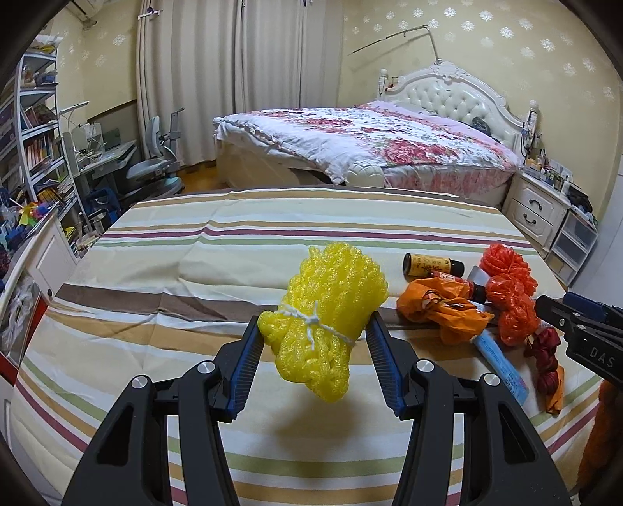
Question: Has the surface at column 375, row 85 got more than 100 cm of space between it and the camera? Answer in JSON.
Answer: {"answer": true}

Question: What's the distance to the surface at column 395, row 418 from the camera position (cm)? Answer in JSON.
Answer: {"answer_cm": 13.6}

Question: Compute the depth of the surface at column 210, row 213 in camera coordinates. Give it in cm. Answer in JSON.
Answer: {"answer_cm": 34.2}

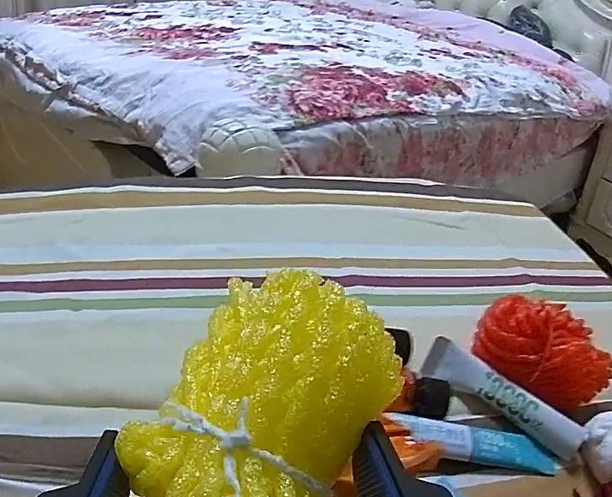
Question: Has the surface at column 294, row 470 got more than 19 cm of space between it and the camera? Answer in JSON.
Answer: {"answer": false}

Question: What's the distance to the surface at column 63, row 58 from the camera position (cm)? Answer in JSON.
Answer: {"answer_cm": 85.9}

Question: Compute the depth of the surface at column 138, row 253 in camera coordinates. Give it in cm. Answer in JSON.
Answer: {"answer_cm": 33.3}

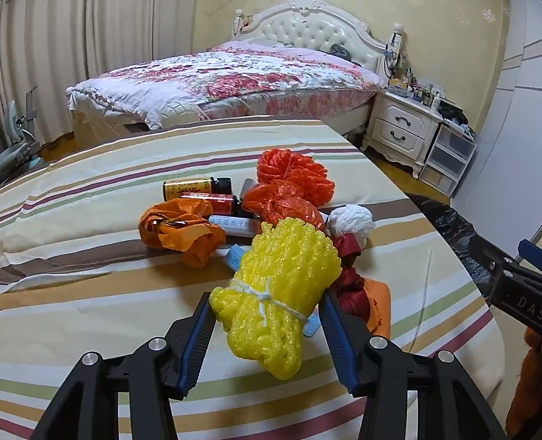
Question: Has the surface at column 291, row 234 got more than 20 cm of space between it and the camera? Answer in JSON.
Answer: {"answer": false}

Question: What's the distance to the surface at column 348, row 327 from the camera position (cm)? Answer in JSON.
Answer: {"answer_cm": 8.2}

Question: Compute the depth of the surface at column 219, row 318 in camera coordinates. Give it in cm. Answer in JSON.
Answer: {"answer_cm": 9.9}

